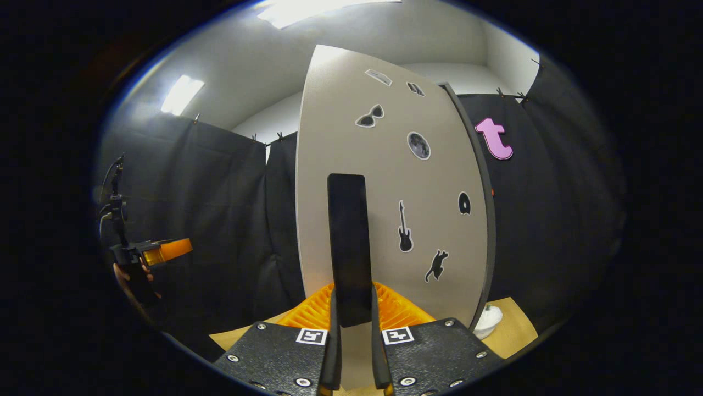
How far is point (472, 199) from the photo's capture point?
0.207 meters

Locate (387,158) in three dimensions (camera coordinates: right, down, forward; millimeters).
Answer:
(34, -49, 167)

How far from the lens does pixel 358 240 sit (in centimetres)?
12.0

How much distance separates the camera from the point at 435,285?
0.162 meters

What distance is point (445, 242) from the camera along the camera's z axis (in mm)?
175

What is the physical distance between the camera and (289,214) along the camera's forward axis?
680 mm

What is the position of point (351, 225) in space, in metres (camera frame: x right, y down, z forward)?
(-0.001, 0.018, 0.120)

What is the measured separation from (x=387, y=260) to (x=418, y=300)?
71mm

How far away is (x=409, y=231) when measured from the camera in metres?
0.160

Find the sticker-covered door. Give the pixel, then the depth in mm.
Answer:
[428,181], 181 mm

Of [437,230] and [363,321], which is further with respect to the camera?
[437,230]

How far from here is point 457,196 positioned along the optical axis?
195 mm

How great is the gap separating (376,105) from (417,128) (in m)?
0.059

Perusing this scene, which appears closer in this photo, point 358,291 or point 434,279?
point 358,291

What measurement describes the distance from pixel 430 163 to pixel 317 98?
148 millimetres

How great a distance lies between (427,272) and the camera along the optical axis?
160mm

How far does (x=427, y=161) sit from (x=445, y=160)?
33 millimetres
